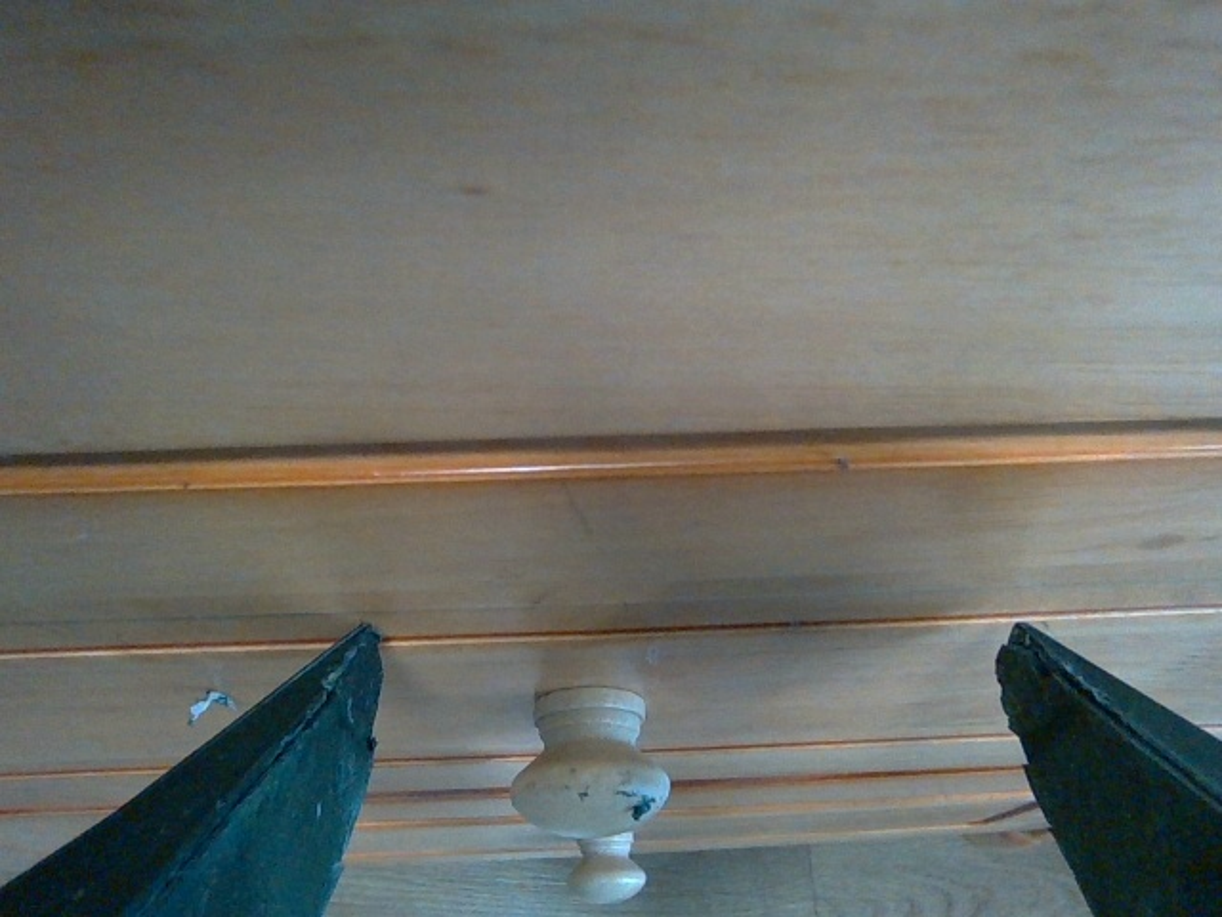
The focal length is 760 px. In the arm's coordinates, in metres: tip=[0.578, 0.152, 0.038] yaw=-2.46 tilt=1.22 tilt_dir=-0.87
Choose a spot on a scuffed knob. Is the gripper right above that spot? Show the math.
Scuffed knob: at (589, 774)
Where the gripper would land: (671, 638)
Offset right in the image: about -0.012 m
Offset up in the image: about -0.011 m
Image right, in the arm's axes = (cos(yaw), sin(yaw)) = (cos(-2.46), sin(-2.46)) = (-0.777, -0.630)
Image up, in the arm's axes = (-sin(yaw), cos(yaw)) = (0.630, -0.777)
Move = offset right * image right + offset up * image up = -0.012 * (-0.777, -0.630) + (-0.011) * (0.630, -0.777) = (0.002, 0.016) m
New position = tip + move = (0.578, 0.152) + (0.002, 0.016) = (0.580, 0.168) m
Distance to move = sqrt(0.002^2 + 0.016^2) = 0.016 m
Lined up (within 0.02 m)? 0.016 < 0.02, so yes
